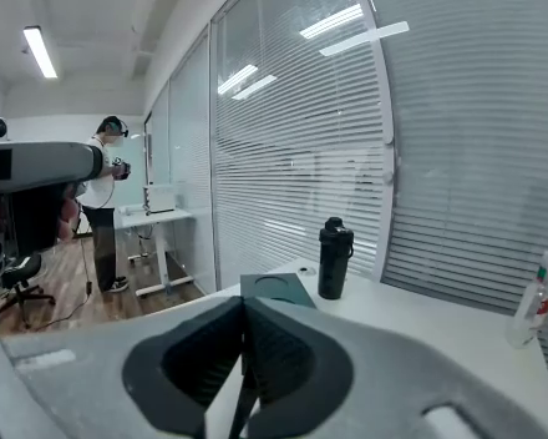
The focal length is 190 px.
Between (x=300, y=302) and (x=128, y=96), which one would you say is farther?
(x=128, y=96)

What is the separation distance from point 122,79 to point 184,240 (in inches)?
157.05

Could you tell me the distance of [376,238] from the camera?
1.933ft

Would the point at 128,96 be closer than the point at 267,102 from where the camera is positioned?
No

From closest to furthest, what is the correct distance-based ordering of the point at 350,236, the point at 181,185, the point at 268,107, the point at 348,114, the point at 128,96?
the point at 350,236
the point at 348,114
the point at 268,107
the point at 181,185
the point at 128,96

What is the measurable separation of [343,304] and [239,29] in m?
1.49

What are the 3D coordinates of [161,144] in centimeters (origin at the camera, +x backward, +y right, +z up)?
(-225.5, -159.3, 108.5)

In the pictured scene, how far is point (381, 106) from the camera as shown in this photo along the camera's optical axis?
49.3 centimetres

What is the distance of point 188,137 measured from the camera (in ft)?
4.95

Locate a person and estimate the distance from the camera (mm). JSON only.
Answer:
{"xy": [101, 201], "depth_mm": 1244}

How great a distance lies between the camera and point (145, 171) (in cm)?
348.5

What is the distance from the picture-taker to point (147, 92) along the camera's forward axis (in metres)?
2.67

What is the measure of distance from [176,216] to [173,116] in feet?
3.96

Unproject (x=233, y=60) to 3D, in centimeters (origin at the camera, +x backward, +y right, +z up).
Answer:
(-93.0, -21.6, 99.5)

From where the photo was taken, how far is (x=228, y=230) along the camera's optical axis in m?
1.23

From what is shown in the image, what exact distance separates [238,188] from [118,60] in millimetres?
3932

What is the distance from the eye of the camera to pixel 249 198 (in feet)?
3.34

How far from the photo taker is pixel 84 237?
2.75 m
